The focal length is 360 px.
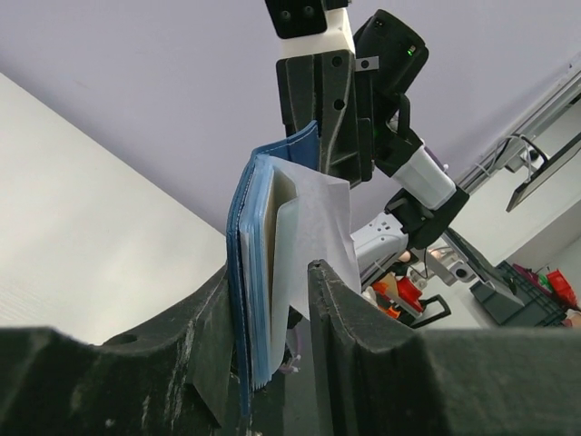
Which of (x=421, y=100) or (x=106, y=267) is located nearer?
(x=106, y=267)

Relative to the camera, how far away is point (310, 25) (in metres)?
0.27

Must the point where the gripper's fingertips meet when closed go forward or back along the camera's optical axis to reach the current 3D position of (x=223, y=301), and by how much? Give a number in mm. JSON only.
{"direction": "back", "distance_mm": 43}

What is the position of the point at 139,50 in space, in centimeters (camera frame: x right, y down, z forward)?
(-31.0, -34.7, 71.1)

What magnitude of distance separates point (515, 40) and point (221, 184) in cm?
69.5

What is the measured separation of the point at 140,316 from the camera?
493 mm

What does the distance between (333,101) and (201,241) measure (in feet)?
1.86

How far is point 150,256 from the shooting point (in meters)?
0.60

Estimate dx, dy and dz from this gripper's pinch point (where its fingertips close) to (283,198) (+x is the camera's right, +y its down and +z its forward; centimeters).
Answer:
(0.2, -3.0, 1.8)

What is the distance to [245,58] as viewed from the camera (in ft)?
2.37

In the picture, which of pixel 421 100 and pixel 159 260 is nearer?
pixel 159 260

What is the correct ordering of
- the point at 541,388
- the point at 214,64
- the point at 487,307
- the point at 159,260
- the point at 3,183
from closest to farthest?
1. the point at 541,388
2. the point at 3,183
3. the point at 159,260
4. the point at 214,64
5. the point at 487,307

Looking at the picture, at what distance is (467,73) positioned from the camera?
0.74m

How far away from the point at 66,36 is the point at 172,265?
0.51 m

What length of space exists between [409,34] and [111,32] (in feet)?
2.08

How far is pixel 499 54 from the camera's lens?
73.0 cm

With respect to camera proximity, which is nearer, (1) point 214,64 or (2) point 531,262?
(1) point 214,64

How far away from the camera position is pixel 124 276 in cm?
52.8

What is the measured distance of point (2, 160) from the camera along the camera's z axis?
52.2 centimetres

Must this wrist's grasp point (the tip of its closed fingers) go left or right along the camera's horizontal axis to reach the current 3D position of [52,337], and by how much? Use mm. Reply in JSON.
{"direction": "left", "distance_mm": 18}

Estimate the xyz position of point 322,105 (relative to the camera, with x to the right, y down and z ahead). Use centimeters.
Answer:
(2.2, -8.5, 25.7)

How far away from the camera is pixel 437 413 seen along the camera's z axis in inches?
1.16

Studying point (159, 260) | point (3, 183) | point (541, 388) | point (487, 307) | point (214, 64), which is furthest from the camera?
point (487, 307)

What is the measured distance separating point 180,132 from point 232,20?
0.829 ft

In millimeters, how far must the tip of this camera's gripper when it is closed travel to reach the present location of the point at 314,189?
54

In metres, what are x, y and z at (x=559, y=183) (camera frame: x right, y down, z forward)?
(2.005, -0.289, 2.640)

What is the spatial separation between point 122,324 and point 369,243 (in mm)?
387
